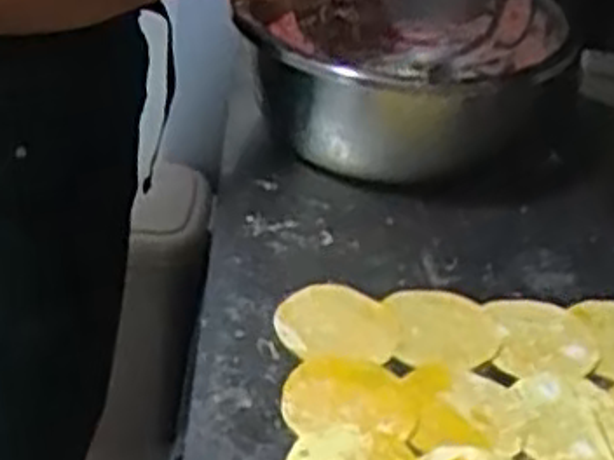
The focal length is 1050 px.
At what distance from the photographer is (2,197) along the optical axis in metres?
0.808

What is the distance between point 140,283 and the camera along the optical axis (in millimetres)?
1379

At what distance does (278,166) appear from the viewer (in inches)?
34.66

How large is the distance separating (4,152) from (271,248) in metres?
0.213

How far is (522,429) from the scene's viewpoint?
0.669 m

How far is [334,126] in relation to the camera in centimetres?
82.2

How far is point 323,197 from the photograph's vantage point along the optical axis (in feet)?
2.766

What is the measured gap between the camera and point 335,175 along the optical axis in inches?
33.78

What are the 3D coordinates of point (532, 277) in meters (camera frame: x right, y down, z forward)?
(0.167, 0.035, 0.791)

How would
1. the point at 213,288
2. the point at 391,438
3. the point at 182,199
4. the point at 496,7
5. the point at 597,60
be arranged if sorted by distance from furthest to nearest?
the point at 182,199, the point at 597,60, the point at 496,7, the point at 213,288, the point at 391,438

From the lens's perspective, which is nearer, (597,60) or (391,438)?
(391,438)

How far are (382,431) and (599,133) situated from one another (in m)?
0.476

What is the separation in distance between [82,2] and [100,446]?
941mm

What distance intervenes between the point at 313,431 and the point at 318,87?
0.908 feet

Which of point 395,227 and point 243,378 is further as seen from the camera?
point 395,227

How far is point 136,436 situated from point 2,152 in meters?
0.779

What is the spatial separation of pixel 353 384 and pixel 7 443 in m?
0.389

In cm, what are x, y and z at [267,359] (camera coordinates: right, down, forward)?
(-2.6, 8.5, 68.9)

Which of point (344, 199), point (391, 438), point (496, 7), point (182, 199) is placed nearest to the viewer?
point (391, 438)

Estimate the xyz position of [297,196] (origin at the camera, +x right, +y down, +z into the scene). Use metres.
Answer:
(-0.008, -0.027, 0.842)

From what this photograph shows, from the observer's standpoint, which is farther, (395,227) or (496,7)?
(496,7)

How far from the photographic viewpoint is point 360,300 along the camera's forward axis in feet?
2.450

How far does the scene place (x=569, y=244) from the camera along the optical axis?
81.6 centimetres
